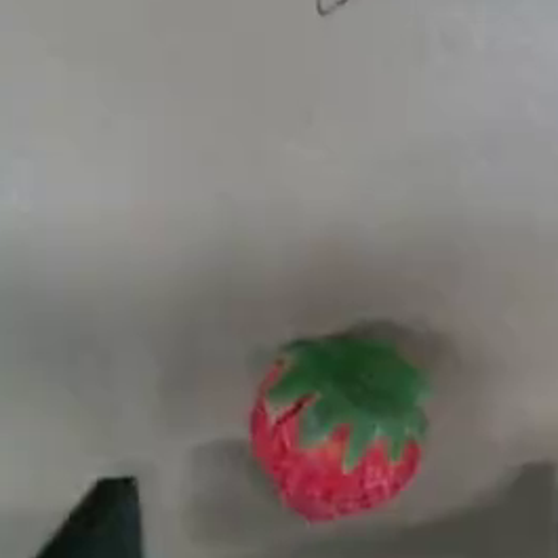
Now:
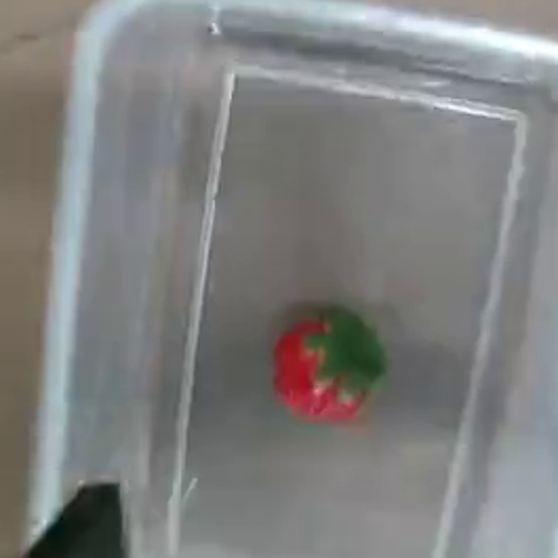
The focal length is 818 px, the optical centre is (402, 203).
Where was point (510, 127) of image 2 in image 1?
out of view
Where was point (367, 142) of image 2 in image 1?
out of view
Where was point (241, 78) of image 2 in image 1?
out of view
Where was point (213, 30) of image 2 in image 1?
out of view
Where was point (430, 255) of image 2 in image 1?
out of view
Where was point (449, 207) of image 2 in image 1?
out of view
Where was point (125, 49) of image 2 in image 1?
out of view
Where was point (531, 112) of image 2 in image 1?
out of view
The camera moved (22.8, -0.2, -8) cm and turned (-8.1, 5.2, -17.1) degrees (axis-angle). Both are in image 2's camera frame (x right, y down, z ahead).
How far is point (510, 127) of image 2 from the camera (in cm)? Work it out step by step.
Match in image 1: out of view, so can't triangulate
Depth by eye ~ 24.0 cm
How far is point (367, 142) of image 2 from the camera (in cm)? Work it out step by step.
Match in image 1: out of view, so can't triangulate
Depth by eye ~ 24.0 cm
